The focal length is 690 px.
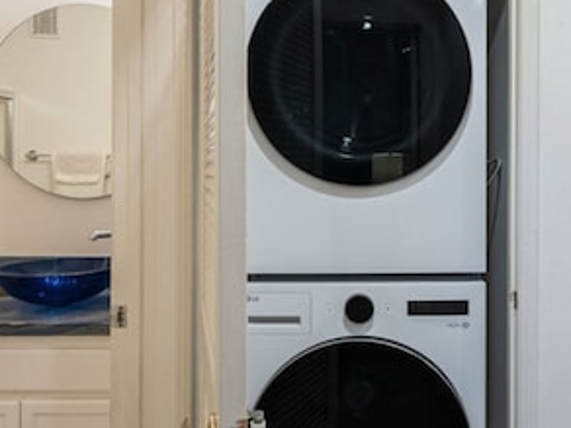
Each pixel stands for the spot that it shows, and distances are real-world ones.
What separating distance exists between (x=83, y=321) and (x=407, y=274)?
3.44ft

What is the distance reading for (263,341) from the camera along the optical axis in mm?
1847

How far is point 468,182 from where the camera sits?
5.97 ft

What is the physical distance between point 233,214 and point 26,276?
5.34 feet

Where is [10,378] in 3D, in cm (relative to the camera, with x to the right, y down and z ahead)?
(-84, 51, 218)

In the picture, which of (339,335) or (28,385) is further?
(28,385)

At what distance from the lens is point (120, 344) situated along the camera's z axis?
5.84 ft

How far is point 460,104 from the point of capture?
1.81 metres

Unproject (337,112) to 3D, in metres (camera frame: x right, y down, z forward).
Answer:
(0.14, -0.27, 1.84)

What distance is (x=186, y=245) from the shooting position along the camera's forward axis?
1780 millimetres

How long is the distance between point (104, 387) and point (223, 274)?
1.42m

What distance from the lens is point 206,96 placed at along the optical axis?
1376 millimetres

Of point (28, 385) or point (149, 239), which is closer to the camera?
point (149, 239)

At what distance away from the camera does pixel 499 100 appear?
2.11 m

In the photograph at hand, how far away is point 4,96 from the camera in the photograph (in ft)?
8.60

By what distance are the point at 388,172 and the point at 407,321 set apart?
1.32ft

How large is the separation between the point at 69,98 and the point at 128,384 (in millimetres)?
1260

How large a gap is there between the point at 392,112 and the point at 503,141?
1.38 ft

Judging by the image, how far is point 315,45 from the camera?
1835mm

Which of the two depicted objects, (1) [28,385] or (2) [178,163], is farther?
(1) [28,385]

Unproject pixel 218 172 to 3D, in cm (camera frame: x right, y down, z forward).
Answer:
(-9, -5, 93)
